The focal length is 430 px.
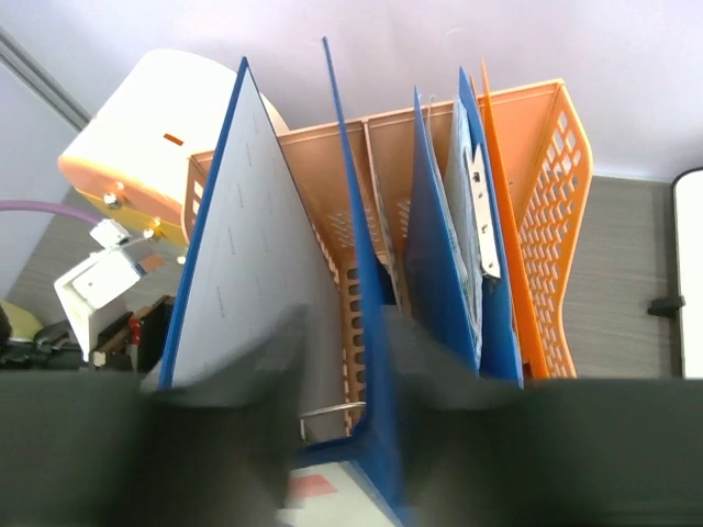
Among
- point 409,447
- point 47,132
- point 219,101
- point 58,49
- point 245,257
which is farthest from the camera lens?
point 47,132

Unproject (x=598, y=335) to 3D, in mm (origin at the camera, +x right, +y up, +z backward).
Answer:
(293, -87, -511)

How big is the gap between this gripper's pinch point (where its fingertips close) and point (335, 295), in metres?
0.373

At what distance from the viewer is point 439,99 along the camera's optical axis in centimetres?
56.5

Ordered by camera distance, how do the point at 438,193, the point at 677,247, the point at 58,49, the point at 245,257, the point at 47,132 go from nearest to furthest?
the point at 245,257 → the point at 438,193 → the point at 677,247 → the point at 58,49 → the point at 47,132

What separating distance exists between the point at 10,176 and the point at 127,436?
2.880 ft

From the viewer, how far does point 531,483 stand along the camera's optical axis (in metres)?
0.032

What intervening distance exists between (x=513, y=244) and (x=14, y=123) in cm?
81.9

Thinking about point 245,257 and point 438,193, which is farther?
point 438,193

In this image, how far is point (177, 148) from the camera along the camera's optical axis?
416 mm

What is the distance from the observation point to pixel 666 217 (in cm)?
55.1

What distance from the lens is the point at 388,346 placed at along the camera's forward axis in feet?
0.353

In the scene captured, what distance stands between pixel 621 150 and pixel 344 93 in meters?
0.383

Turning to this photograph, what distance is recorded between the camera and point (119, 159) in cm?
42.2

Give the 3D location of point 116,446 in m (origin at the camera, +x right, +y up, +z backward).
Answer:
(-0.018, -0.014, -0.032)

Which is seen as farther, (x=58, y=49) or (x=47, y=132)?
(x=47, y=132)

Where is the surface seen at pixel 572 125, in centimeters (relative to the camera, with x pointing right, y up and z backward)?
(16.8, 10.5, -32.6)

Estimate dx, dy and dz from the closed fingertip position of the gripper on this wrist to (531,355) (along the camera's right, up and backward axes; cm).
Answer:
(9.5, -3.0, -7.2)

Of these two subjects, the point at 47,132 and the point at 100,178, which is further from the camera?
the point at 47,132

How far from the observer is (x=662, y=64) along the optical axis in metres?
0.451

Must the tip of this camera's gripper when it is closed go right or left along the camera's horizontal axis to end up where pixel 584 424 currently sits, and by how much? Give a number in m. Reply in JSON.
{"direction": "right", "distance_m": 0.021}

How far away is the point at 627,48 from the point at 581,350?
33.4cm

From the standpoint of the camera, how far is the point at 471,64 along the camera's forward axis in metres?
0.506

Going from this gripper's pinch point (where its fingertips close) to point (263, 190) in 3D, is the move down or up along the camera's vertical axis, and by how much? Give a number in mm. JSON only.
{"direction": "up", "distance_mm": 64}

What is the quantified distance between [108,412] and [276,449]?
5.0 cm

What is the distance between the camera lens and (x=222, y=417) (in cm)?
4.6

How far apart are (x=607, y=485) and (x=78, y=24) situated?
30.68 inches
